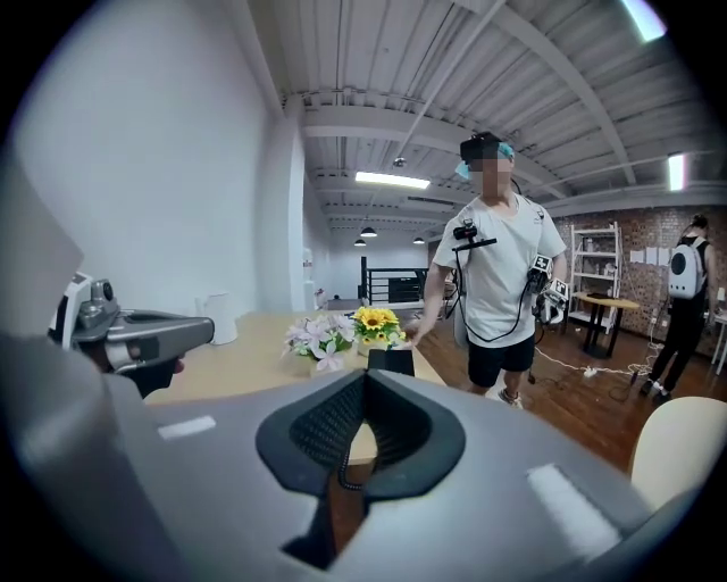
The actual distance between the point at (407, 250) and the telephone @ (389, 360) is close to five hundred twenty-six centimetres.
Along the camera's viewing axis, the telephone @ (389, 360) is forty-one centimetres out.
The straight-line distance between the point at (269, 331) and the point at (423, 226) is five hundred thirty-eight centimetres.
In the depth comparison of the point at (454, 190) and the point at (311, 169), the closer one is the point at (311, 169).
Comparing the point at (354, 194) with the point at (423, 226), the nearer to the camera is the point at (354, 194).
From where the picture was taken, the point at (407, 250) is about five hundred thirty-eight centimetres away.
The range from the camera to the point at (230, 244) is eighty-nine centimetres.
